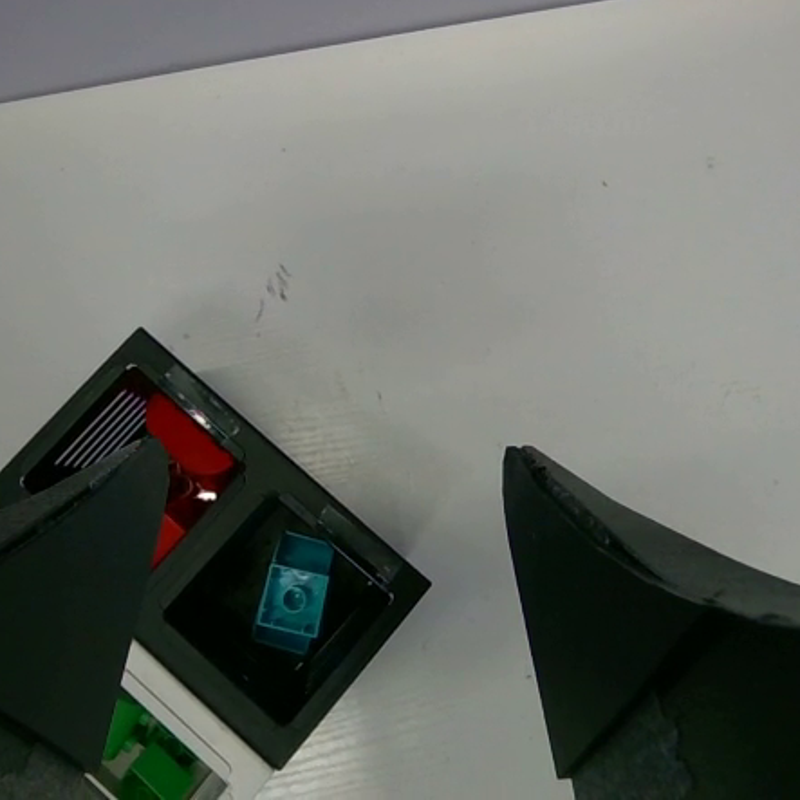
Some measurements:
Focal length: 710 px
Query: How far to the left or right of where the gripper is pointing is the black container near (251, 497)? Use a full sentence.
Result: In the left-right direction, the black container is displaced from the claw by 4.6 cm left.
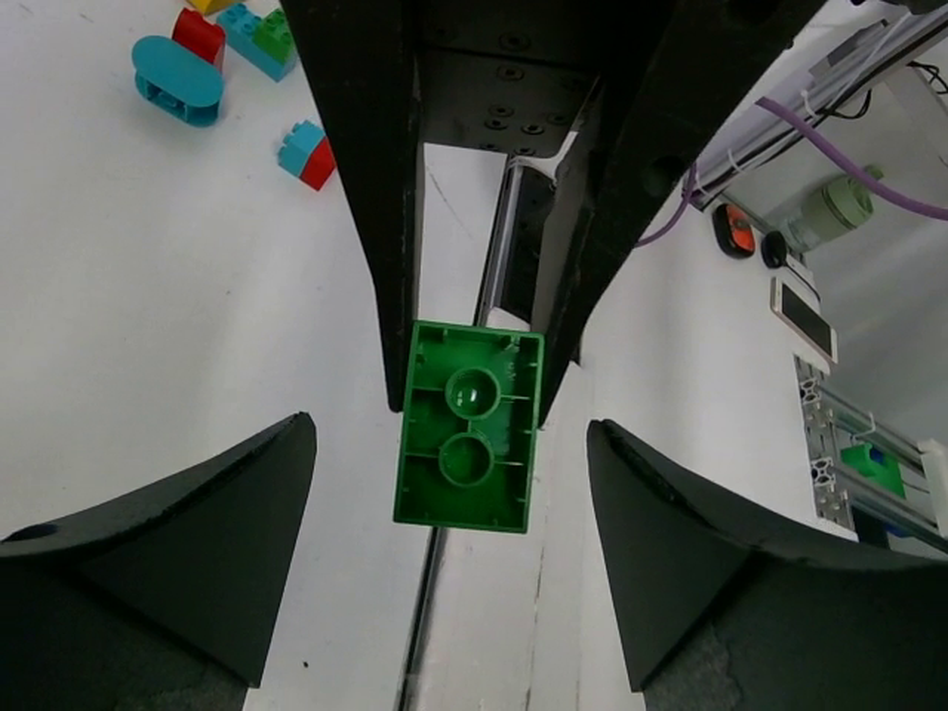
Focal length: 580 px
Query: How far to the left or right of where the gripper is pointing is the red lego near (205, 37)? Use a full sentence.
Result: In the left-right direction, the red lego near (205, 37) is displaced from the claw by 19.4 cm left.
